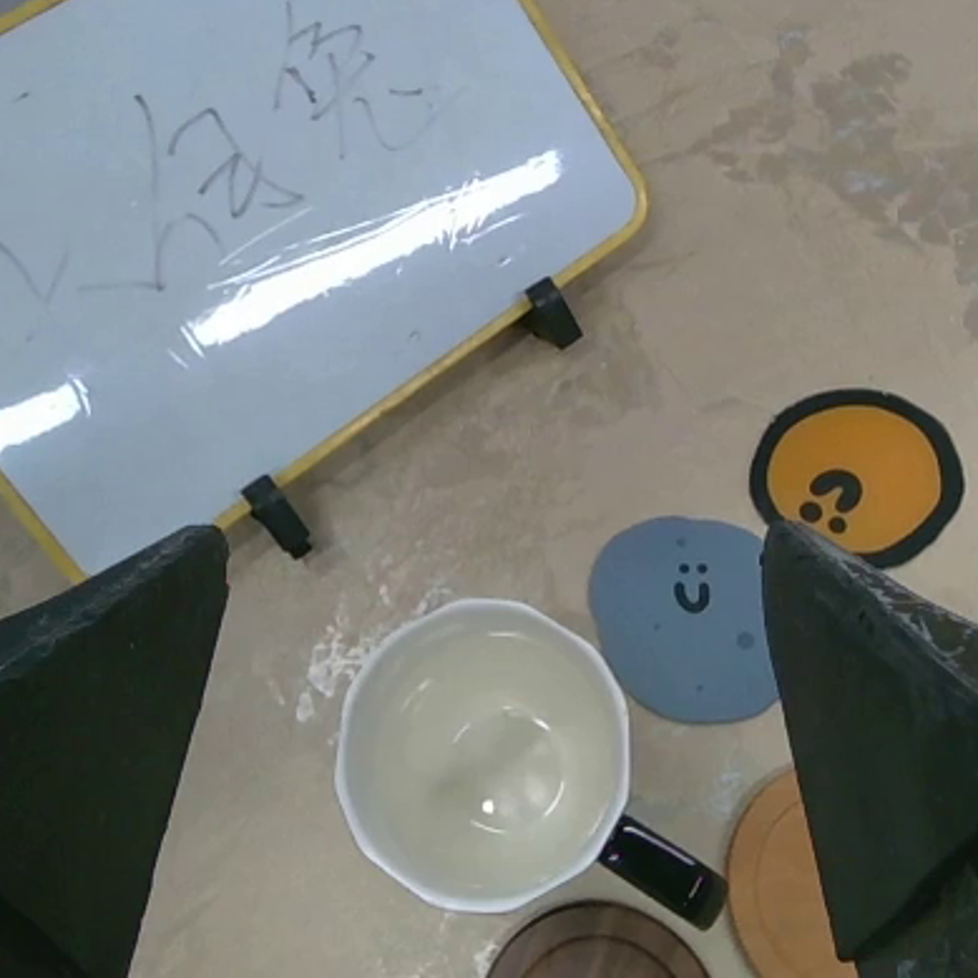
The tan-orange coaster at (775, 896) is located 276 mm from the end effector's fingertips.
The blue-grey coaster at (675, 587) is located 273 mm from the end effector's fingertips.
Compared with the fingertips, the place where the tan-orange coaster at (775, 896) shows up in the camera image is lower.
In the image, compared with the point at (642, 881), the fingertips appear higher.
